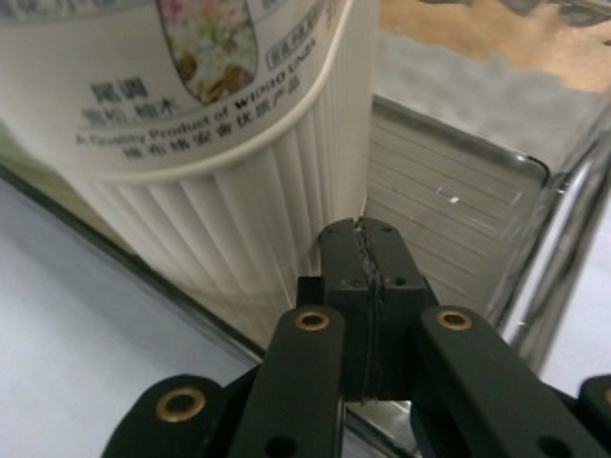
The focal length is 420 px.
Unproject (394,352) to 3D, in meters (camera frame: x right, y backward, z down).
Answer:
(0.017, -0.078, 0.023)

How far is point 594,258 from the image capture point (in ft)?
0.553

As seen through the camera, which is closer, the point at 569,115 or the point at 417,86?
the point at 569,115

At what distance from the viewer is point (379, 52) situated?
7.87 inches

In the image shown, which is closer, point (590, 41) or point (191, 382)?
point (191, 382)

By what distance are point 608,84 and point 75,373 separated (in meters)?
0.230

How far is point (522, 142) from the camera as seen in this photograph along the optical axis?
0.618ft

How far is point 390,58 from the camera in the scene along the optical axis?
0.652 ft

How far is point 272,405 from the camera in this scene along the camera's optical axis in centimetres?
5.4

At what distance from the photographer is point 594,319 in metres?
0.157

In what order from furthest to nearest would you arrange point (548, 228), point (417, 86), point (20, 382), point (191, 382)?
1. point (417, 86)
2. point (20, 382)
3. point (548, 228)
4. point (191, 382)

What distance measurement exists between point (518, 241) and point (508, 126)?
5.4cm

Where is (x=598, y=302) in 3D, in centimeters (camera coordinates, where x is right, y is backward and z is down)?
(11.7, -16.0, 2.9)

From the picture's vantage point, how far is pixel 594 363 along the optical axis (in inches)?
5.88

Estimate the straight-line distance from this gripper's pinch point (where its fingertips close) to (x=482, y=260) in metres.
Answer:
0.087

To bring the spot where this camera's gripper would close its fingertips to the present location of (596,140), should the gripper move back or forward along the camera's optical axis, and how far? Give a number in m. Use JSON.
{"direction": "forward", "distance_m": 0.019}

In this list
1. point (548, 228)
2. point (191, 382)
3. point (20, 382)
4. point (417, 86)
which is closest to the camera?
point (191, 382)

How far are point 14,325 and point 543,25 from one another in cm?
24.0

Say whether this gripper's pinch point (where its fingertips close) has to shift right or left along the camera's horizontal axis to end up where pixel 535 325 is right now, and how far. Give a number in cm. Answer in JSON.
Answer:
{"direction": "right", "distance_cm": 3.9}

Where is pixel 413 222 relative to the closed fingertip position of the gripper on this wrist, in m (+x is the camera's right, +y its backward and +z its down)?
(0.035, -0.072, -0.009)

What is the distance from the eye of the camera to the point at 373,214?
0.615ft

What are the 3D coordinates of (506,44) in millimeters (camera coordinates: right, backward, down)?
(80, -161, -73)

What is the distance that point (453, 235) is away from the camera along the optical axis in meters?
0.179

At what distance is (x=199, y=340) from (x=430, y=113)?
0.153 meters

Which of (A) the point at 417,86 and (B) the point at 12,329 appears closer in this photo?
(B) the point at 12,329

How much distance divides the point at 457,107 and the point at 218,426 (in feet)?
0.609

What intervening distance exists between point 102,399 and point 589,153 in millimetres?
195
